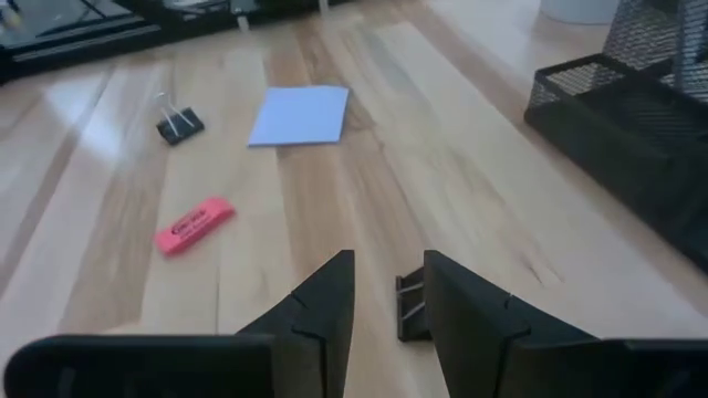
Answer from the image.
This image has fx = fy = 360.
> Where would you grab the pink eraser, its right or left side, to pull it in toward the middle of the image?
right
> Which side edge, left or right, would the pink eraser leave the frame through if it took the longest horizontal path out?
right
